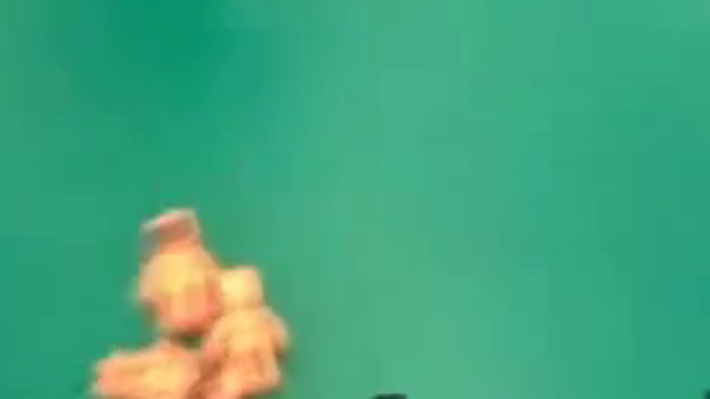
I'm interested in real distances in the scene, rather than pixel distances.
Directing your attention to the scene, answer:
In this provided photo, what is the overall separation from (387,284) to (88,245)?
9.1cm

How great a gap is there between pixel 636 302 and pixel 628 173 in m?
0.053

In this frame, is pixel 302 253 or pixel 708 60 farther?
pixel 708 60

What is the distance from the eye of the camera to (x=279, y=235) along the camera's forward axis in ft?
0.891

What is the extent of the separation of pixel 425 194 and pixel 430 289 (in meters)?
0.037

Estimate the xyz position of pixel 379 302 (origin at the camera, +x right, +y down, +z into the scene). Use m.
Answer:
(0.008, 0.032, 0.259)

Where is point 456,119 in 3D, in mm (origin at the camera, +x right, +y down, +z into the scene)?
(37, -28, 303)

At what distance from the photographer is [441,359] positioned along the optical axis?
0.248 meters

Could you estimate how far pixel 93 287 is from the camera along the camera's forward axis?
10.19 inches

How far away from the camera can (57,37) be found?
0.310m

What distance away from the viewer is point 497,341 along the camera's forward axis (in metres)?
0.251

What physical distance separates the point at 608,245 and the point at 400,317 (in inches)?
3.01

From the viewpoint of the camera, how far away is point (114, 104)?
29.7 centimetres

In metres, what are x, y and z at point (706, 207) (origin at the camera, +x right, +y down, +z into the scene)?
(0.125, 0.002, 0.284)

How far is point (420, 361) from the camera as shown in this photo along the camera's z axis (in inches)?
9.72

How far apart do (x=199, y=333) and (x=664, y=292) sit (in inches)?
5.78

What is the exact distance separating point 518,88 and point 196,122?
11.6 cm

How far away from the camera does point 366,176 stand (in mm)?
287

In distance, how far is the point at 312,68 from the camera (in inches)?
12.30

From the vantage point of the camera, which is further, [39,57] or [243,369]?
[39,57]

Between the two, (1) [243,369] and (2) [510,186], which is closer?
(1) [243,369]
